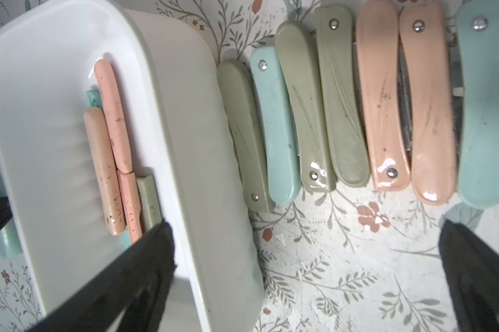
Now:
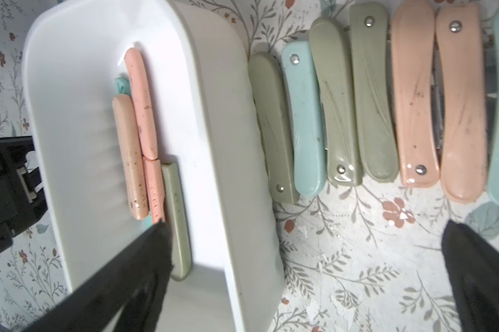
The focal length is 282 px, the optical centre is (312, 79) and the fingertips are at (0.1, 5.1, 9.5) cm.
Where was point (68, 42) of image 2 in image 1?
[32, 55]
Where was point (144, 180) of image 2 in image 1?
[119, 195]
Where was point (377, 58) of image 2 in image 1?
[343, 61]
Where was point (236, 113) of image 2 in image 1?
[206, 123]
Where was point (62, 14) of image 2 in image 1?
[20, 28]
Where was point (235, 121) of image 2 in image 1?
[204, 131]
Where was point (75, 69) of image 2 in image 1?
[42, 83]
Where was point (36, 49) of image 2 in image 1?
out of view
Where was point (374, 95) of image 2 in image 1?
[342, 98]
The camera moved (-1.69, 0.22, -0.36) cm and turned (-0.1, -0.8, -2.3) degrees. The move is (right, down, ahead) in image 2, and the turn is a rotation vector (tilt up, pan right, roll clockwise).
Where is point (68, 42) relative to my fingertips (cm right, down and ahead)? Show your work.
Same point in image 1: (32, 55)
Lens distortion: small
Without the rotation = (32, 55) rotated by (0.1, 0.8, 2.3) degrees = (41, 44)
Shift in x = 41 - 68 = -27 px
Pixels from centre = 41 - 312 = -271 px
Depth = (focal length * move right - pixels from centre * move ahead) / shift = (282 * (-1.69) - (-271) * (-0.36)) / (-27) = (-476.58 - 97.56) / (-27) = -574.14 / (-27) = 21.3 cm
Right of the camera: about -18.5 cm
Down from the camera: about -2.6 cm
From the fingertips = (right, down, depth) - fingertips = (-18.5, -2.6, 21.3) - (0.1, 5.1, 9.5) = (-18.6, -7.7, 11.8) cm
Is that point where the fingertips would close? no
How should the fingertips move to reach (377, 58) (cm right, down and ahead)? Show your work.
Same point in image 1: (343, 61)
Lens distortion: small
Without the rotation = (343, 61) rotated by (0.1, 0.8, 2.3) degrees = (348, 62)
Shift in x = 348 - 377 = -29 px
Pixels from centre = 348 - 312 = 36 px
Depth = (focal length * move right - pixels from centre * move ahead) / shift = (282 * (-1.69) - 36 * (-0.36)) / (-29) = (-476.58 - (-12.96)) / (-29) = -463.62 / (-29) = 16.0 cm
Right of the camera = (x - centre x) * depth / focal length = (377 - 312) * 16.0 / 282 = 3.7 cm
Down from the camera = (y - centre y) * depth / focal length = (58 - 79) * 16.0 / 282 = -1.2 cm
From the fingertips = (right, down, depth) - fingertips = (3.7, -1.2, 16.0) - (0.1, 5.1, 9.5) = (3.6, -6.3, 6.5) cm
Is that point where the fingertips would close? no
